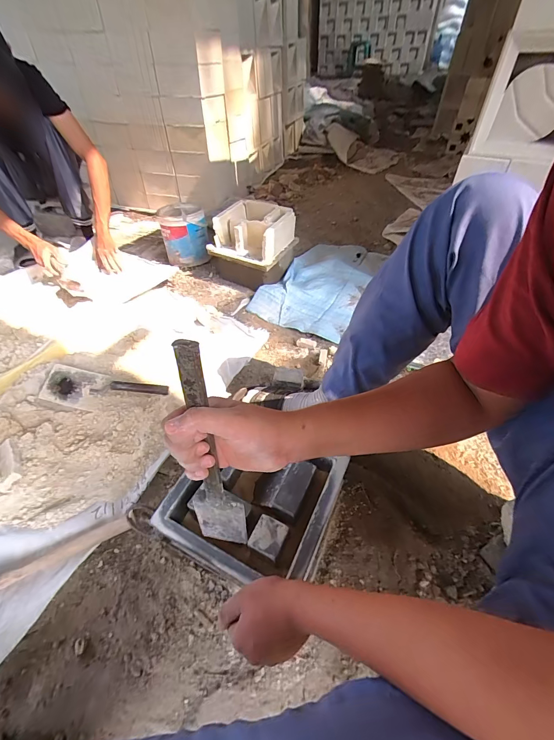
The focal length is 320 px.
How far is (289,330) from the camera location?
99.4 cm

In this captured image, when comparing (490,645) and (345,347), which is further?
(345,347)

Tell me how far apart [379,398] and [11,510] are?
690 mm

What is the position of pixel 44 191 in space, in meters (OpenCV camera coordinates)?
(-0.921, -0.706, 1.262)

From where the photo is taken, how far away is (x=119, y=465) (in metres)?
0.670

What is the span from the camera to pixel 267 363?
905 millimetres

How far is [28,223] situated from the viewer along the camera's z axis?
1.244 m

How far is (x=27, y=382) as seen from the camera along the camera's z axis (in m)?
0.786

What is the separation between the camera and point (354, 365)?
56.3 cm

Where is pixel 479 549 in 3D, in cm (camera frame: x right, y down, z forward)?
(34.4, 30.5, 54.3)

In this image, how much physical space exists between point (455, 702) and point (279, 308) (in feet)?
3.110

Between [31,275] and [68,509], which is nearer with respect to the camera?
[68,509]

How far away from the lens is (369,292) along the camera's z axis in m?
0.548

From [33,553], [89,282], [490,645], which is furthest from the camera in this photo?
[89,282]

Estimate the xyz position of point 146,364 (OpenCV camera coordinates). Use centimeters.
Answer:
(-35.3, -1.5, 86.0)

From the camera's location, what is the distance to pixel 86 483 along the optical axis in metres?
0.643

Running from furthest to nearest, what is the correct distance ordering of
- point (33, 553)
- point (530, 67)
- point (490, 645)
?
1. point (530, 67)
2. point (33, 553)
3. point (490, 645)

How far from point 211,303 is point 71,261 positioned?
56.3 centimetres

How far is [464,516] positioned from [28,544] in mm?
784

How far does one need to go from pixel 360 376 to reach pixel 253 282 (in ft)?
2.219

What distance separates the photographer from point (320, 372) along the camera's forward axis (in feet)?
2.843

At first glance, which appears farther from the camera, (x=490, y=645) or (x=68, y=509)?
(x=68, y=509)

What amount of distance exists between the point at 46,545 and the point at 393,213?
1822 millimetres
